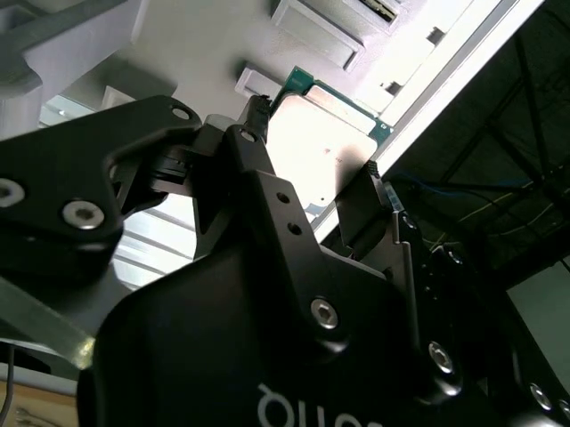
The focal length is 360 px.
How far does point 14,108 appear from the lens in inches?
4.17

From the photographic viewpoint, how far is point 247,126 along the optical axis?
0.117 m

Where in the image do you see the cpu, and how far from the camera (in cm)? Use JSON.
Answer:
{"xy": [325, 143], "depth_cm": 14.2}

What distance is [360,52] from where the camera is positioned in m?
0.213

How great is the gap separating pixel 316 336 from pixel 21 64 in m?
0.120

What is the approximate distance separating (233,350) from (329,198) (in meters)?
0.107

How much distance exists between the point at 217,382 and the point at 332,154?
10.7 centimetres

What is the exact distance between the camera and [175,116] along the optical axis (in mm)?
104

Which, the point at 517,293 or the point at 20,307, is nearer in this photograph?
the point at 20,307

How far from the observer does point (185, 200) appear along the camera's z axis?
314 millimetres

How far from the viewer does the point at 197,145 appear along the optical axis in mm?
107

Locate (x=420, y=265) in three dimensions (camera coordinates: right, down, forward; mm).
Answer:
(40, 15, 102)

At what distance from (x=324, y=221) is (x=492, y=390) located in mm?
239

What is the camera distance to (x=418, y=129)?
0.264 meters

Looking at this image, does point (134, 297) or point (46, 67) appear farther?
point (46, 67)

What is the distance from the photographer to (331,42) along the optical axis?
0.691ft

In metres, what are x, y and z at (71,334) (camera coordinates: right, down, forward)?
(-0.035, 0.020, 0.058)

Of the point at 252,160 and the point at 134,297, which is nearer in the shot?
the point at 134,297
